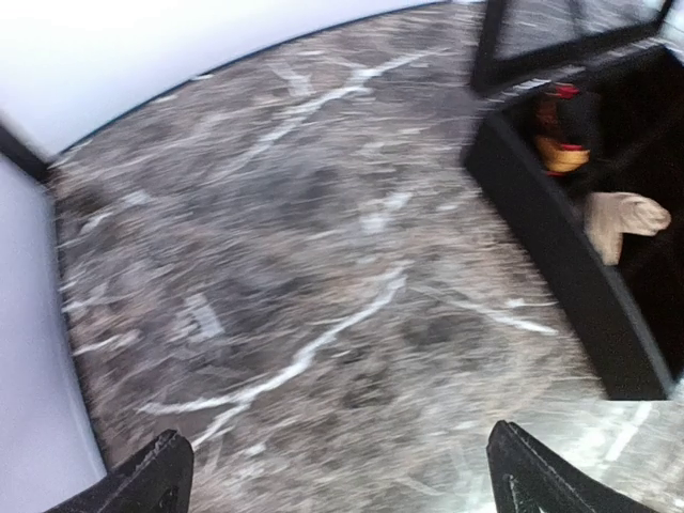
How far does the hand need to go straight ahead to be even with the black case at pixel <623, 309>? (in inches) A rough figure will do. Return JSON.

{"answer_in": 4}

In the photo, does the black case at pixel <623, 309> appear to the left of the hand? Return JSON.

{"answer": false}

